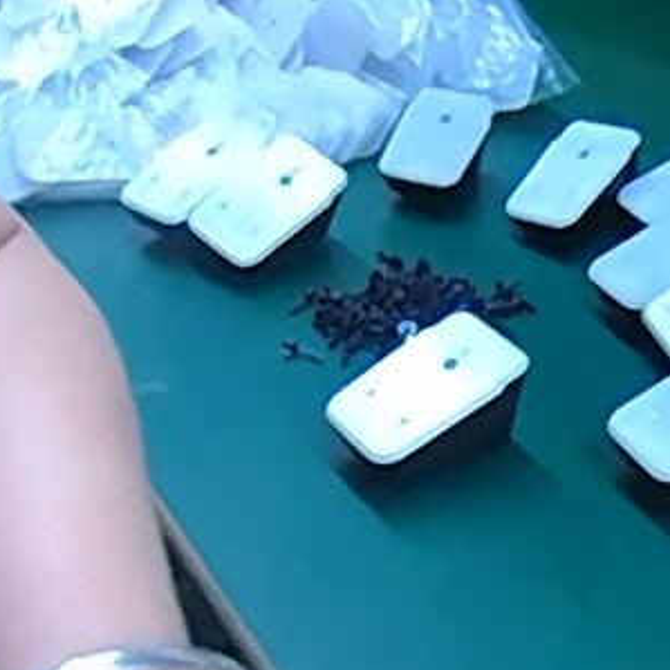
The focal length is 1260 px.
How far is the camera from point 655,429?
17.66 inches

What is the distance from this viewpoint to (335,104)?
2.245 ft

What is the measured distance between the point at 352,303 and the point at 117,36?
220 millimetres

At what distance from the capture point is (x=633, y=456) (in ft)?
1.467

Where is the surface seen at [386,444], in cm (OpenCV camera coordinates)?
(1.9, 3.9, 44.7)

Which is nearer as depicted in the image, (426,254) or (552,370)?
(552,370)

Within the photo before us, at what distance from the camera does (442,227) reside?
0.635m

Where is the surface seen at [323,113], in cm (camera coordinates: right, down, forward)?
(-0.6, -12.0, 67.7)

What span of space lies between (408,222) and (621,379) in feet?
0.511

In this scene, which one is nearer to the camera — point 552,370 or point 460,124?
point 552,370

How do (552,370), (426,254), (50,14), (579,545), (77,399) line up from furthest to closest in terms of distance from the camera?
(50,14) > (426,254) > (552,370) > (579,545) > (77,399)

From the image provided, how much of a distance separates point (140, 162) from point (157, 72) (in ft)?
0.216

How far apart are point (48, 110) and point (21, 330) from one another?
12.84 inches

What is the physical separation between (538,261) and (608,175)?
5.5 cm

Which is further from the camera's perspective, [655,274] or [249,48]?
[249,48]

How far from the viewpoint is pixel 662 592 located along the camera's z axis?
0.421 meters

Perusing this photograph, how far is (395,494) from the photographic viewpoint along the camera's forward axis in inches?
18.19

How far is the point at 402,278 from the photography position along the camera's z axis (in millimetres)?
574

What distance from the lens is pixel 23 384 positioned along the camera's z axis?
1.090ft

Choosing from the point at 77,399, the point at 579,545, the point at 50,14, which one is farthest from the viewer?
the point at 50,14

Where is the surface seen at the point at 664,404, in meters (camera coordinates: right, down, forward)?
(0.122, 0.026, 0.456)

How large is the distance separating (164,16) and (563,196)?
0.247 m

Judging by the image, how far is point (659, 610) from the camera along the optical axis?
1.361ft
